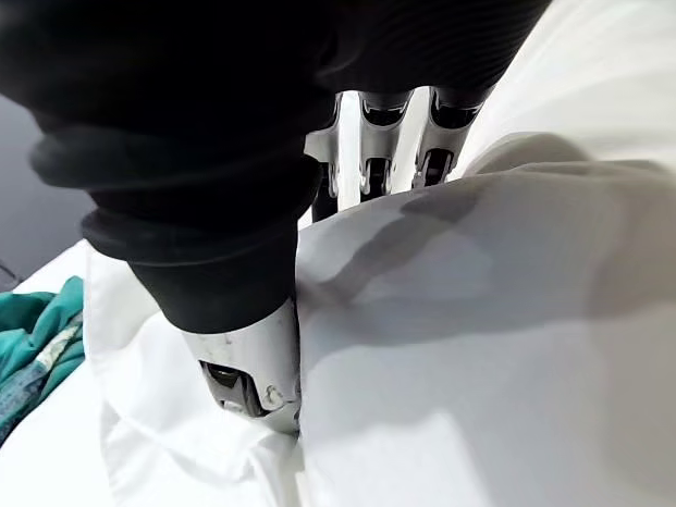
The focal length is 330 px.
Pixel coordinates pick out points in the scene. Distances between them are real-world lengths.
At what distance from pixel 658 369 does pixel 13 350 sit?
0.39 meters

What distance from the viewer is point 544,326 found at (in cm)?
8.4

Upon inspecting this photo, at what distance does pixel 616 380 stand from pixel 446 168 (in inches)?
3.48

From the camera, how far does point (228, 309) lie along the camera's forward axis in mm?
66

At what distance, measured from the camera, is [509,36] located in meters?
0.06

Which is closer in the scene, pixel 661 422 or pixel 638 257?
pixel 661 422

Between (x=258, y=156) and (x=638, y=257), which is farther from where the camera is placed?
(x=638, y=257)

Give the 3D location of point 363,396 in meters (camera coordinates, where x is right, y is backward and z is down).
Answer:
(0.006, -0.075, 0.033)

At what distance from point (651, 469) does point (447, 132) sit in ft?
0.33

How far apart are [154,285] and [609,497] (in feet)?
0.32

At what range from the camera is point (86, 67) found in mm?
38

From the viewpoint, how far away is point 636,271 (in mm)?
92

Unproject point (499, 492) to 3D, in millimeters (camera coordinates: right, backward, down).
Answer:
(31, -63, 47)

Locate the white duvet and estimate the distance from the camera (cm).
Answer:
(477, 323), 8.5 cm

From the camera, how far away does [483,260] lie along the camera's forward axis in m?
0.10

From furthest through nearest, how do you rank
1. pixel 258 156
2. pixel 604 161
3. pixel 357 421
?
pixel 604 161
pixel 357 421
pixel 258 156

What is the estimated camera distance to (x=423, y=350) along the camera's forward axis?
8.1 centimetres

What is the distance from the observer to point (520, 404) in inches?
2.81

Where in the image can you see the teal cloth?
(25, 343)
